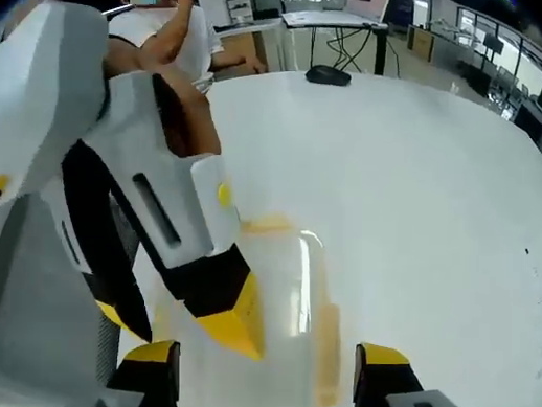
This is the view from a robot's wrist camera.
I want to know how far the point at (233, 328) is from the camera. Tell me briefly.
7.9 centimeters from the camera.
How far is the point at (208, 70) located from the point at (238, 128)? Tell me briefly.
That's roughly 64.1 centimeters.
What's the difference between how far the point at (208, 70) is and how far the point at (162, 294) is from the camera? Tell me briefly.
Just about 57.8 centimeters.
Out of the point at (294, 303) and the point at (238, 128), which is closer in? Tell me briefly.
The point at (294, 303) is closer.
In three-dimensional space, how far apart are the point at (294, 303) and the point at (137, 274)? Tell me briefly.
They're about 18.5 centimeters apart.
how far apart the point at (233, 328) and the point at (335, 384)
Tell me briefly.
~13.7 centimeters
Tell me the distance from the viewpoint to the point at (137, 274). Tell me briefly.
I'd estimate 21.9 centimeters.
